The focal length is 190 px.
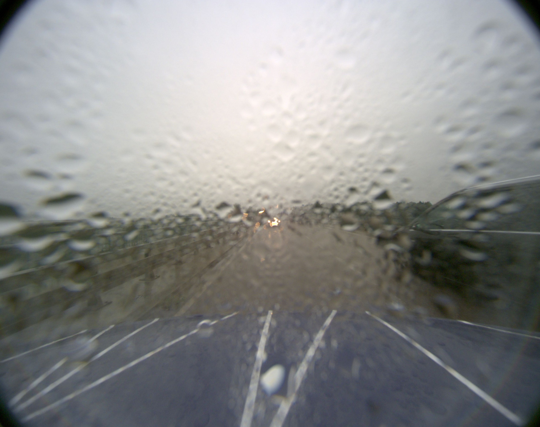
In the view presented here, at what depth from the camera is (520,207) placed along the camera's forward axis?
2.43 m

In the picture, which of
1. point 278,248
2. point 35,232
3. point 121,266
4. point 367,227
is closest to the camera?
point 121,266

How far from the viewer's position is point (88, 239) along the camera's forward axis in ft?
18.4

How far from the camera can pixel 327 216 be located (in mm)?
28027

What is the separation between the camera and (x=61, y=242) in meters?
4.90

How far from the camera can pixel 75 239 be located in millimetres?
5227

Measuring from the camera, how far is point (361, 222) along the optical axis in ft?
55.6

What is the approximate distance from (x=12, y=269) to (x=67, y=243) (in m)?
1.18

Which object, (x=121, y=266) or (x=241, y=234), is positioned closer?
(x=121, y=266)

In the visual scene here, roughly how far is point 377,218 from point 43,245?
16.7 metres

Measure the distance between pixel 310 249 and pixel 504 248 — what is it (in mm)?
6073

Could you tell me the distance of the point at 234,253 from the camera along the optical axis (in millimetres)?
8296

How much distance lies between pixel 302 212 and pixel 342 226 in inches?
377

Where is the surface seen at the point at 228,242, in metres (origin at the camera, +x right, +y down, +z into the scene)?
(-2.42, 1.53, 10.74)

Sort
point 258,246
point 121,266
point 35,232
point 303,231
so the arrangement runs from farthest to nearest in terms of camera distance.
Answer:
point 303,231
point 258,246
point 35,232
point 121,266

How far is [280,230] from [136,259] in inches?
528

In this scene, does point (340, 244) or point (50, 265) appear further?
point (340, 244)

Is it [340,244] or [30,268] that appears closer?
[30,268]

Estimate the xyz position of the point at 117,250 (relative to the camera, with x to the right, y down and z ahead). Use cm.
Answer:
(-539, 121, 667)

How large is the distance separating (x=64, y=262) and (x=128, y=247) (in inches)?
85.3

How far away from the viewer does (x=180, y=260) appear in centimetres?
528

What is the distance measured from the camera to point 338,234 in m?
13.2

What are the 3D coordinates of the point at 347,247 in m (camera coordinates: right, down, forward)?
(3.41, 1.41, 8.45)
